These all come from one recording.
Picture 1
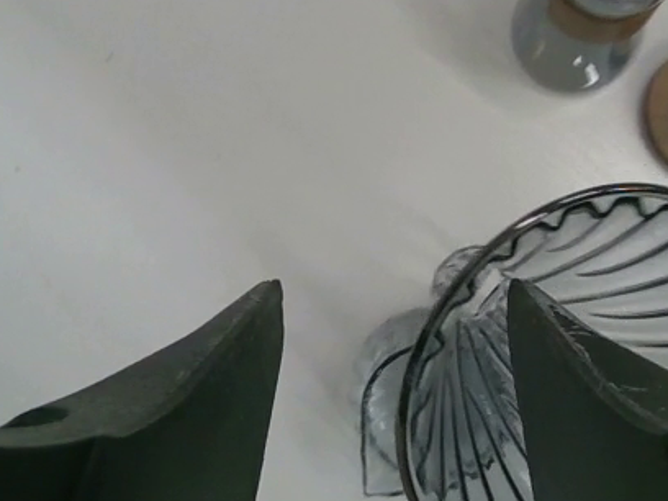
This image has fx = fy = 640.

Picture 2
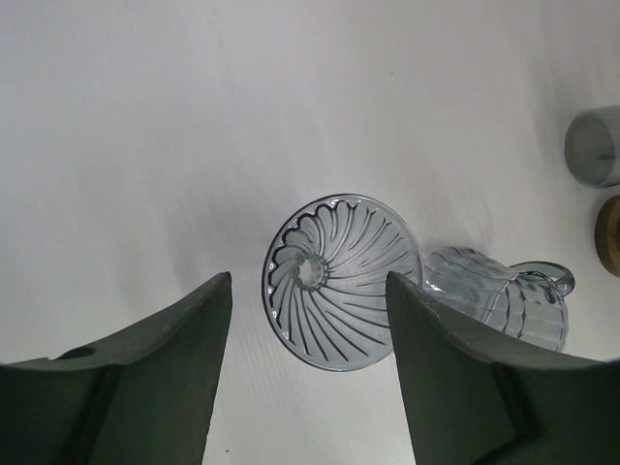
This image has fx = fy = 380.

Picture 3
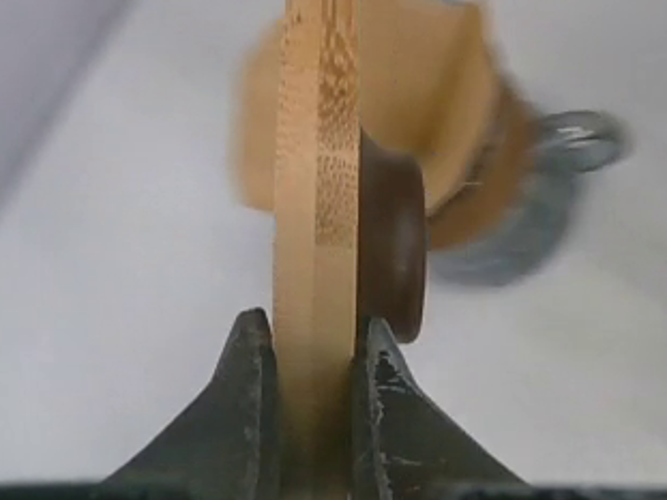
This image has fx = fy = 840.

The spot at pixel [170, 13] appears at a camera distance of 611 millimeters.
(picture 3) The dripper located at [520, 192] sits 371 millimeters from the camera.
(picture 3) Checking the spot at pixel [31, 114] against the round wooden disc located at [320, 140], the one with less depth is the round wooden disc located at [320, 140].
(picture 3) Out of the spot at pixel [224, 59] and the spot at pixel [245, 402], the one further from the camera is the spot at pixel [224, 59].
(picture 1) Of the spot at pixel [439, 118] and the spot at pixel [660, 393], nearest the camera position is the spot at pixel [660, 393].
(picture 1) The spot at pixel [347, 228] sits 442 millimeters from the camera.
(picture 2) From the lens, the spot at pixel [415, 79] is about 353 millimeters away.
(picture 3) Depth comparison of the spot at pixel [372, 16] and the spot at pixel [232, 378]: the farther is the spot at pixel [372, 16].
